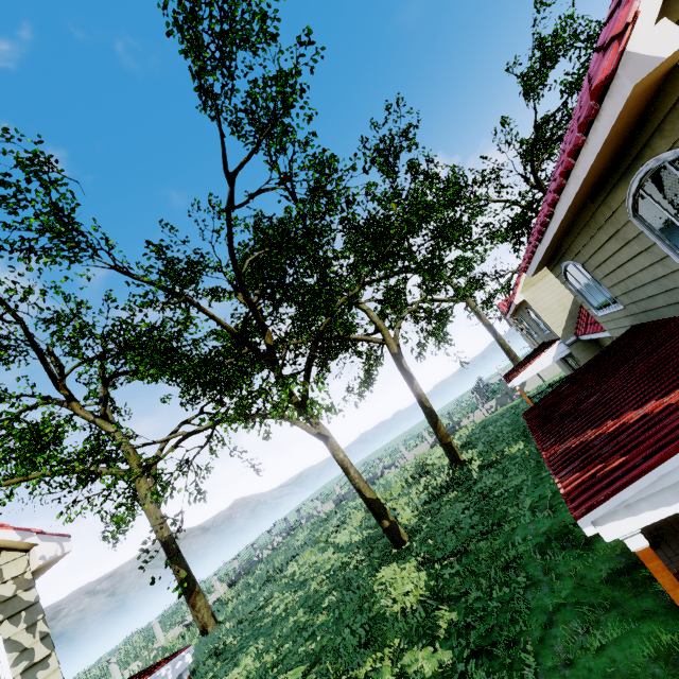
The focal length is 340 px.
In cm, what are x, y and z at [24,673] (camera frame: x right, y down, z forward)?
(-449, 476, 485)

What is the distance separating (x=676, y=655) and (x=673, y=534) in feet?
7.10

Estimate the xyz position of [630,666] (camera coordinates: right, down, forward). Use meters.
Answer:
(4.38, 4.93, 5.11)

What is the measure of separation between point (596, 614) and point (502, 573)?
3143 mm

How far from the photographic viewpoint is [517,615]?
740cm

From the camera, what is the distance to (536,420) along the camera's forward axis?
23.9 feet

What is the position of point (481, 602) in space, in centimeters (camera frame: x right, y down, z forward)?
(359, 665, 859)

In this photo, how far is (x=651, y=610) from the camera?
5691mm

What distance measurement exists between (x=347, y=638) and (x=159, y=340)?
2391cm

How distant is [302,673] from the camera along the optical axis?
34.0 feet

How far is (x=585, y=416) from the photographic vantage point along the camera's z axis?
534 centimetres

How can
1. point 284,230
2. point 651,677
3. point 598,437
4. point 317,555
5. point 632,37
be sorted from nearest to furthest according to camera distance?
point 632,37
point 598,437
point 651,677
point 284,230
point 317,555

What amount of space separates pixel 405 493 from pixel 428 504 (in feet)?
14.3

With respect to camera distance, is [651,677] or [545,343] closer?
[651,677]

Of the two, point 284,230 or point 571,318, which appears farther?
point 284,230

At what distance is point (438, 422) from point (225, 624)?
19.1 m

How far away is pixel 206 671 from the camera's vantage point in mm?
16484

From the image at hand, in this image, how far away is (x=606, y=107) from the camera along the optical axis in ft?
11.2

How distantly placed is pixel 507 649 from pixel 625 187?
8.60m

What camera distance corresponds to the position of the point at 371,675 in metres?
8.27

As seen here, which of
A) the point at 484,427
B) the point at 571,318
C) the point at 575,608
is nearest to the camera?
the point at 575,608

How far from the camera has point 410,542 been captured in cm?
1512

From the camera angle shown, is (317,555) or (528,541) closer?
(528,541)
